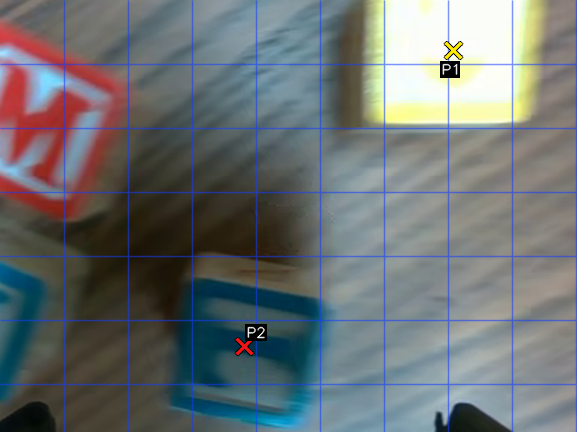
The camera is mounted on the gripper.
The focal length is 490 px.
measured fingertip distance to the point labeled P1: 84 millimetres.
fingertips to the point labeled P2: 17 millimetres.
